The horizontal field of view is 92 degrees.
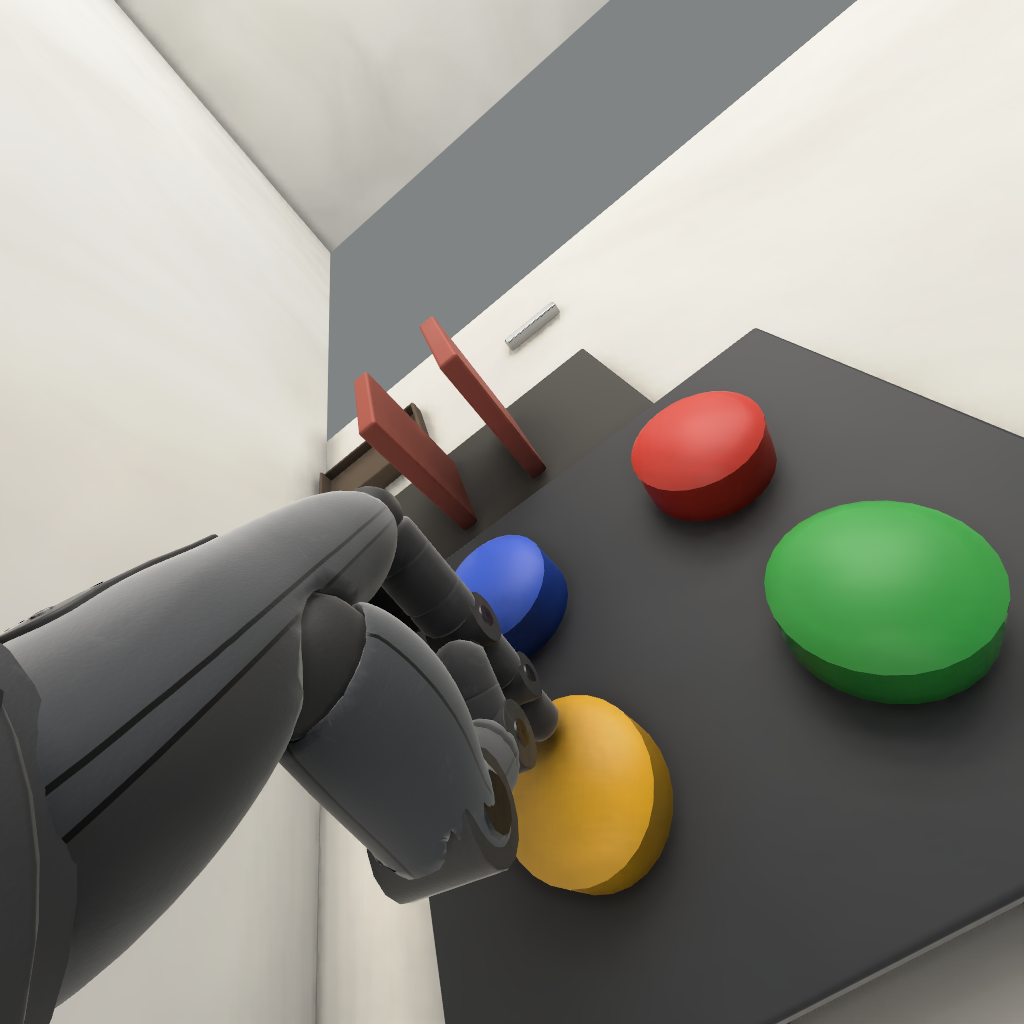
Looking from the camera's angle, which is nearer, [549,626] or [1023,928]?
[1023,928]

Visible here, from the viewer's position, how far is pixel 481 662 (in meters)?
0.135

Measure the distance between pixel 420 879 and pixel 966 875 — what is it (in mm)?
125

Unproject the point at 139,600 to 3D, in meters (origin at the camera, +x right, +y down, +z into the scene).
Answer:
(-0.049, 0.012, 0.064)

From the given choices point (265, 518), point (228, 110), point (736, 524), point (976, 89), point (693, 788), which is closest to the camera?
point (265, 518)

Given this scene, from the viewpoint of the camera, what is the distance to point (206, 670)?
6.0cm

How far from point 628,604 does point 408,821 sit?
0.140 meters

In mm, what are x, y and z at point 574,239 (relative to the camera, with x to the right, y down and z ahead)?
(73, -317, 573)

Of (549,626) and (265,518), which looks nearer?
(265,518)

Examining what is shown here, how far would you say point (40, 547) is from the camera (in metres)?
0.238

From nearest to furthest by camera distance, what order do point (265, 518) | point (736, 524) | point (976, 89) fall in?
point (265, 518)
point (736, 524)
point (976, 89)

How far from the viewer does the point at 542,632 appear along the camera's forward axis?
0.703 ft

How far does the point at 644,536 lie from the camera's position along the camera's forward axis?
0.223 m

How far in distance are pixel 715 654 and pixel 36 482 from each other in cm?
33.9

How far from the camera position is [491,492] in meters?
0.336

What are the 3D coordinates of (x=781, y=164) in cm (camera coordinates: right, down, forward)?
(22.7, -29.2, 41.4)

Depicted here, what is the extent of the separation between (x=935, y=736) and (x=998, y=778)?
0.044ft

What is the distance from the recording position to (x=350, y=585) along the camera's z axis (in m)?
0.096

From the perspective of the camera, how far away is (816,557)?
148 mm

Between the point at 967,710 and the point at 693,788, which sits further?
the point at 693,788

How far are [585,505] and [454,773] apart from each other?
7.11 inches

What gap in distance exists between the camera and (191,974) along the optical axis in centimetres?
18.5

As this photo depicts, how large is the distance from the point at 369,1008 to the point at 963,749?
0.780ft
